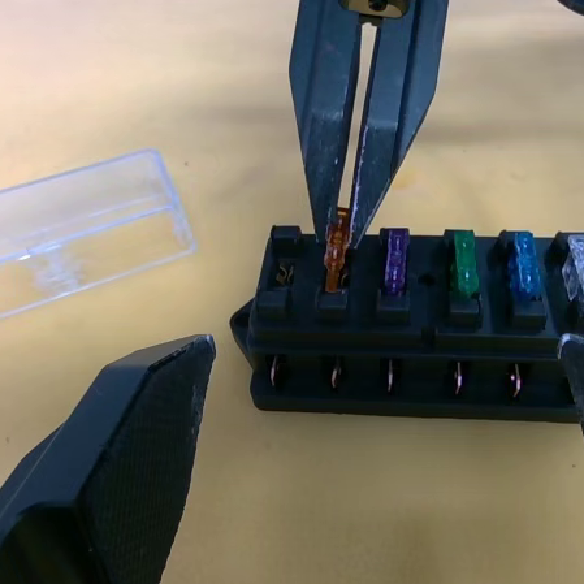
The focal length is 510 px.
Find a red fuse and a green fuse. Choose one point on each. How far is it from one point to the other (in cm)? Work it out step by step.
Red fuse: at (340, 228), depth ≈ 13.6 cm
Green fuse: at (463, 267), depth ≈ 13.6 cm
Offset across the image ≈ 3.4 cm
Depth offset = 13.6 - 13.6 = 0.0 cm
Total distance = sqrt(offset across the image^2 + depth offset^2) = sqrt(3.4^2 + 0.0^2) = 3.4 cm
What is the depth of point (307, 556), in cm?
12.3
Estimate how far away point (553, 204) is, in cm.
19.6
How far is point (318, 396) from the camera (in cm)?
14.3
